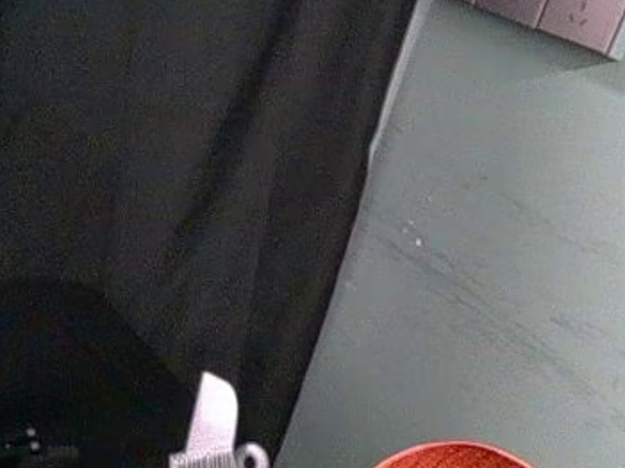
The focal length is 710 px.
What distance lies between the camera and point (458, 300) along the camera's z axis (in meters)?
0.868

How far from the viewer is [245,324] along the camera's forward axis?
1.026 metres

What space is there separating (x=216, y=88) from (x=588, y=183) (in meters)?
0.447

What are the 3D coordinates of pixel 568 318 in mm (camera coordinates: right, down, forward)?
(288, 95, 760)

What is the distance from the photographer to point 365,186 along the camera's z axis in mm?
972

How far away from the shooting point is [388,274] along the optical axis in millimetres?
948

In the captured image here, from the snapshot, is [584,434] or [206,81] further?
[206,81]

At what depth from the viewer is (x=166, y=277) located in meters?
0.968

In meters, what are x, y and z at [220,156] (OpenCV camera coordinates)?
(-0.113, -0.097, 0.914)

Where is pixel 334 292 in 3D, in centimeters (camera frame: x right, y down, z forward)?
(3.4, 8.5, 102.1)

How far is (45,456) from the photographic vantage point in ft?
1.536

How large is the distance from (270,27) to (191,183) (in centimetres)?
21.5

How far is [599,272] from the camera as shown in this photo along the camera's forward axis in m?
0.734

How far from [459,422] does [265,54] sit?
1.695 ft

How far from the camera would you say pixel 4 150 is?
805mm

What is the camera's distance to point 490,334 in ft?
2.739

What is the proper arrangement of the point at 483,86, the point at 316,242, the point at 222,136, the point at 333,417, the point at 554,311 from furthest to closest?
the point at 333,417
the point at 316,242
the point at 222,136
the point at 483,86
the point at 554,311

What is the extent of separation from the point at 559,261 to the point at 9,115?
2.013ft

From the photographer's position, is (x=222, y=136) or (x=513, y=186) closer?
(x=513, y=186)

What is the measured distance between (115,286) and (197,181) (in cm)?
17.6

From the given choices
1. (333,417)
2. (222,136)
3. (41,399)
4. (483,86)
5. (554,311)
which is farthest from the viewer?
(333,417)

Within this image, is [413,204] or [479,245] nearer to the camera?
[479,245]

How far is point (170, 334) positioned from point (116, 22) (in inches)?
16.67
